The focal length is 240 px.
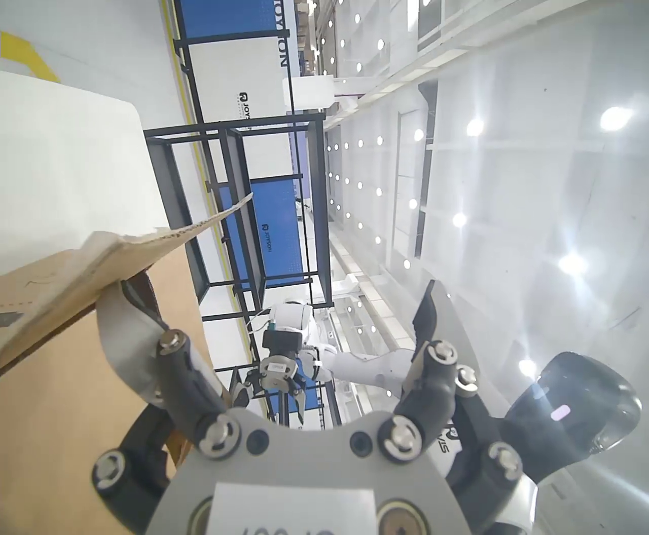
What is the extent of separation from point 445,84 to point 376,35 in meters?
1.547

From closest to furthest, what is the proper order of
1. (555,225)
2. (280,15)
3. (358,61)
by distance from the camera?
(280,15)
(555,225)
(358,61)

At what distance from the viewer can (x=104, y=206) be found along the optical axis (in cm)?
40.7

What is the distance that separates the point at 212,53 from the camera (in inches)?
90.84

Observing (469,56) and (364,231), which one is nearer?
(469,56)

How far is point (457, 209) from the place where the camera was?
14.916ft

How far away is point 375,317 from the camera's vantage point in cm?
593.9

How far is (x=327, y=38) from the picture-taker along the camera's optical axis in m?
4.512

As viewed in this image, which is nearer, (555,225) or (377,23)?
(555,225)

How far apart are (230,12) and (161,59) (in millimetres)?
834

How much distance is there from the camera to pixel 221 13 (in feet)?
7.031

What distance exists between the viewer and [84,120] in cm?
36.5

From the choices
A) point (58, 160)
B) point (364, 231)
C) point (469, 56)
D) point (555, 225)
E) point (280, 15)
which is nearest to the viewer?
point (58, 160)

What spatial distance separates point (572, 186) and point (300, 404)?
4.382 metres

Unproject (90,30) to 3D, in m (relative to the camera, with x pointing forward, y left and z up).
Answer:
(1.145, 1.207, 1.325)

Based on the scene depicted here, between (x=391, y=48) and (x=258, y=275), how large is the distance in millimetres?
5242

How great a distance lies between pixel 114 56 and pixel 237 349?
10.340 ft

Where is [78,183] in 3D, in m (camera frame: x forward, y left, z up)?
(0.349, 0.355, 0.135)

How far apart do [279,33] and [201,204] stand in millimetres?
1920

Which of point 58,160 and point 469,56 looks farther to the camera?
point 469,56

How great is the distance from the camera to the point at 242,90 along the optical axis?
2485 mm

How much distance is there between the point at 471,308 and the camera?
14.767 feet

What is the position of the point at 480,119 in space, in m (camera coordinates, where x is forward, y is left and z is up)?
(3.768, -2.766, 2.474)
